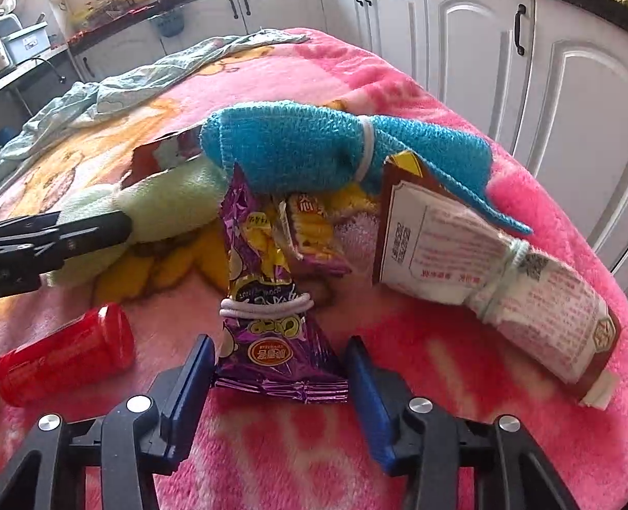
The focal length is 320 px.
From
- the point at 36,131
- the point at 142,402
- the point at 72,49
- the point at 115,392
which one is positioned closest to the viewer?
the point at 142,402

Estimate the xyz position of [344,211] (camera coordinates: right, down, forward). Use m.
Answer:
(0.017, -0.024, 0.171)

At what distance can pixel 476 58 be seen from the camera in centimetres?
64.3

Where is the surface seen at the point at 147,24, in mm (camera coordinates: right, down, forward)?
(-736, -1102, 1032)

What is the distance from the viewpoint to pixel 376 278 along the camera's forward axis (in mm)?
131

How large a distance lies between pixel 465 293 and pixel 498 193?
0.097m

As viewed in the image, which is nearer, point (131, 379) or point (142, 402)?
point (142, 402)

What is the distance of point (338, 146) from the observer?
129 millimetres

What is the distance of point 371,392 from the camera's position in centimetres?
8.6

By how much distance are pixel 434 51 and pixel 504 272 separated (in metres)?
0.994

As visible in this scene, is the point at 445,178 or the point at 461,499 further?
the point at 445,178

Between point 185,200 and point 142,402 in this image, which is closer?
point 142,402

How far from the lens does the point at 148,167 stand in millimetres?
149

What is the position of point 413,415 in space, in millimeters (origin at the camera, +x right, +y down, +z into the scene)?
(27, 41, 72)

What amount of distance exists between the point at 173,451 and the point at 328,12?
1752 millimetres

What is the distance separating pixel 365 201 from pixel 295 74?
0.788ft

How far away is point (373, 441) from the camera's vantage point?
77 millimetres

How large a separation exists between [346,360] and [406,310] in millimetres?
36

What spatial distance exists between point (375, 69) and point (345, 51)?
0.102m

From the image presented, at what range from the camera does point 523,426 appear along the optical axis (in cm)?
6.3

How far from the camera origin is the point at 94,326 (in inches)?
4.35

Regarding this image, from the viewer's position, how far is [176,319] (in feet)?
0.464

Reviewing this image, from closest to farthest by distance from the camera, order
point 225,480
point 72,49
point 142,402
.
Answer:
point 142,402, point 225,480, point 72,49
